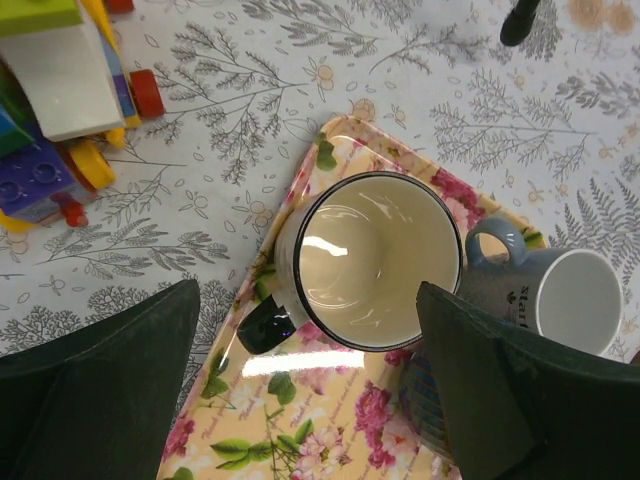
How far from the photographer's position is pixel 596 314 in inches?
9.47

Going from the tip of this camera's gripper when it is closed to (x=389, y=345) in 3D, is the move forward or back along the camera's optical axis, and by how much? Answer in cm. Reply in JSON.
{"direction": "forward", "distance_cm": 4.3}

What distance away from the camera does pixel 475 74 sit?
12.21 inches

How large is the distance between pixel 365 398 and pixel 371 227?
4.88 inches

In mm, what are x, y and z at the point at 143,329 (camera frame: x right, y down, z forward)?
(-43, 22, 99)

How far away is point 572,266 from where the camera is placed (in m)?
0.230

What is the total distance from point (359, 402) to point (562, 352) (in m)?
0.221

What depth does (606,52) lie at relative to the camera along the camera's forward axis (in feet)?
1.138

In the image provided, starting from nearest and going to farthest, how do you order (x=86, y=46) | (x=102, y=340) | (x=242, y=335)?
(x=102, y=340)
(x=86, y=46)
(x=242, y=335)

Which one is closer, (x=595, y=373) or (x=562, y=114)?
(x=595, y=373)

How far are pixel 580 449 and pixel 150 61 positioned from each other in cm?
27.6

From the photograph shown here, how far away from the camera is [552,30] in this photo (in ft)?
1.083

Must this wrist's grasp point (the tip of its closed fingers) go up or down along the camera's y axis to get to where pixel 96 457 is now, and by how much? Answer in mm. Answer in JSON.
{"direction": "down", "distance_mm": 25}

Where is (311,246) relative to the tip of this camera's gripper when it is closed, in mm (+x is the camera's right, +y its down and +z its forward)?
(1, -16, 121)

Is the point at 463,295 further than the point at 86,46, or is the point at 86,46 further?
the point at 463,295

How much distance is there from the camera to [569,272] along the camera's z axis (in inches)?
9.04

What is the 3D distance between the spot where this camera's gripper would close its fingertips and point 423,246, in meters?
0.103

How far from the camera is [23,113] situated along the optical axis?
0.550 ft

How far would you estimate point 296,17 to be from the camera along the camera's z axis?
0.270m

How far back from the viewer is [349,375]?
28.0cm

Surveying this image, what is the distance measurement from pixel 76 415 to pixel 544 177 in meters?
0.364

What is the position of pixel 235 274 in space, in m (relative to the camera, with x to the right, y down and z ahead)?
(-0.051, 0.021, 0.262)

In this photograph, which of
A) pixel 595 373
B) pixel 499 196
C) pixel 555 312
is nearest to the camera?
pixel 595 373

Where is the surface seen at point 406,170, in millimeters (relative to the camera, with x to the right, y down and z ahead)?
(70, -54, 290)

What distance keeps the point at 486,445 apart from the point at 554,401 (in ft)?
0.106

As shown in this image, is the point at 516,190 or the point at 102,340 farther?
the point at 516,190

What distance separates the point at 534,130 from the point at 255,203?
24.3cm
